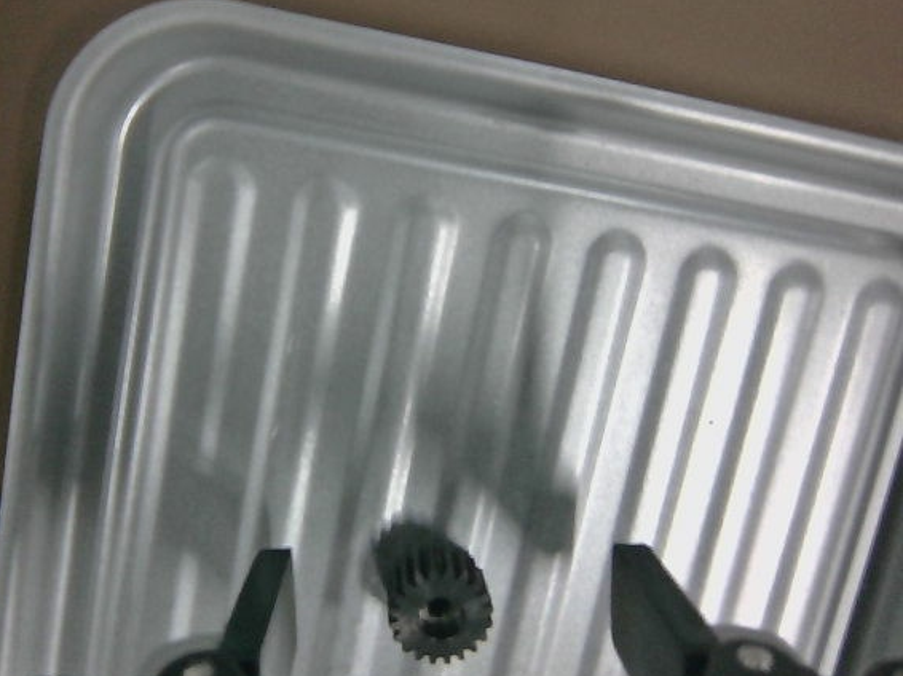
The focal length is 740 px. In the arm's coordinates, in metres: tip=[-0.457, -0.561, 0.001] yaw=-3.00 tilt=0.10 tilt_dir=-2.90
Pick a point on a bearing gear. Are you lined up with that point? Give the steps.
Bearing gear: at (433, 609)
Where the gripper would land: (450, 581)
Error right in the image: about -0.004 m
Error up in the image: about -0.001 m
Image right, in the arm's axes = (cos(yaw), sin(yaw)) = (cos(-3.00), sin(-3.00)) = (-0.990, -0.141)
Image up, in the arm's axes = (-sin(yaw), cos(yaw)) = (0.141, -0.990)
Move = error right * image right + error up * image up = -0.004 * (-0.990, -0.141) + (-0.001) * (0.141, -0.990) = (0.004, 0.002) m
Target = tip + move = (-0.457, -0.561) + (0.004, 0.002) = (-0.453, -0.559) m
Length of the move = sqrt(0.004^2 + 0.002^2) = 0.004 m
Lined up (within 0.02 m)? 0.004 < 0.02, so yes
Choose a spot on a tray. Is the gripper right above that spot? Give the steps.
Tray: at (106, 107)
Where the gripper would land: (450, 581)
Error right in the image: about -0.064 m
Error up in the image: about 0.099 m
Image right, in the arm's axes = (cos(yaw), sin(yaw)) = (cos(-3.00), sin(-3.00)) = (-0.990, -0.141)
Image up, in the arm's axes = (-sin(yaw), cos(yaw)) = (0.141, -0.990)
Move = error right * image right + error up * image up = -0.064 * (-0.990, -0.141) + 0.099 * (0.141, -0.990) = (0.077, -0.089) m
Target = tip + move = (-0.457, -0.561) + (0.077, -0.089) = (-0.380, -0.650) m
Length of the move = sqrt(0.077^2 + (-0.089)^2) = 0.118 m
Lined up (within 0.02 m)? 0.118 >= 0.02, so no
